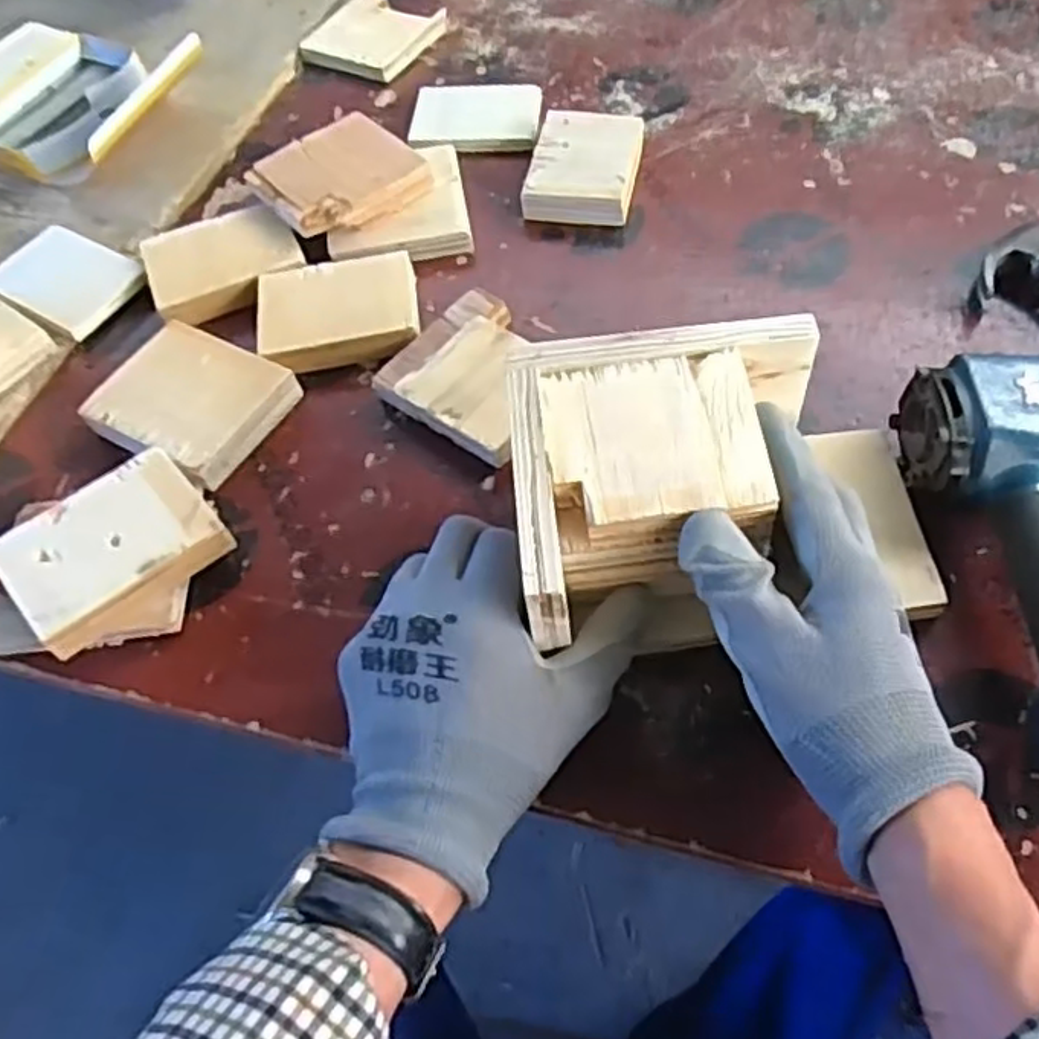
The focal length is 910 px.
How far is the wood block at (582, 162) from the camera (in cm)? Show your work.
Endpoints: (527, 171), (639, 171)
Actual span ≈ 7.6 cm
Span in the image = 639 − 527 = 112 px
Depth = focal length × actual span ÷ span in the image = 910 × 7.6 ÷ 112 = 61.8 cm
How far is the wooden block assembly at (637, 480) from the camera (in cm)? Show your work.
Endpoints: (562, 339), (560, 649)
Actual span ≈ 13.7 cm
Span in the image = √((562 − 560)² + (649 − 339)²) = 310 px
Depth = focal length × actual span ÷ span in the image = 910 × 13.7 ÷ 310 = 40.2 cm
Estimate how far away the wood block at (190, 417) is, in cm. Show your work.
Endpoints: (78, 411), (301, 388)
Actual span ≈ 12.7 cm
Span in the image = √((301 − 78)² + (411 − 388)²) = 224 px
Depth = focal length × actual span ÷ span in the image = 910 × 12.7 ÷ 224 = 51.6 cm
